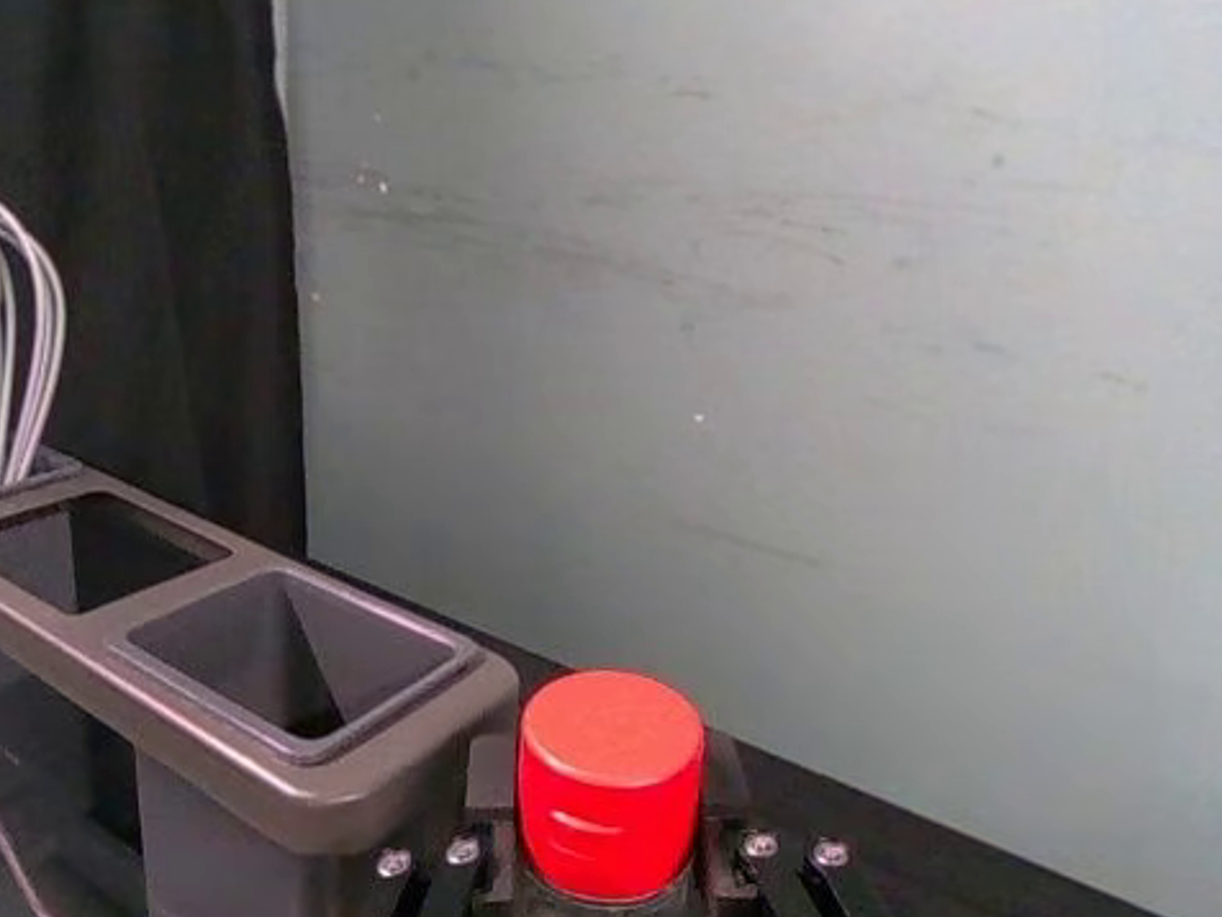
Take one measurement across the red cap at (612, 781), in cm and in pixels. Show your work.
Real size ≈ 3.0 cm
Endpoints: (612, 671), (612, 905)
Size in the image = 905 − 671 = 234 px
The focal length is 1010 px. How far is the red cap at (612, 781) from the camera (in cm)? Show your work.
Depth = focal length × real size ÷ size in the image = 1010 × 3.0 ÷ 234 = 12.9 cm
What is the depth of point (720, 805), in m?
0.138
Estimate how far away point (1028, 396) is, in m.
0.632
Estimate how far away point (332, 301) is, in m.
0.958
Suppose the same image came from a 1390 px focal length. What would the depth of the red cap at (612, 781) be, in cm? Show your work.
Depth = focal length × real size ÷ size in the image = 1390 × 3.0 ÷ 234 = 17.8 cm
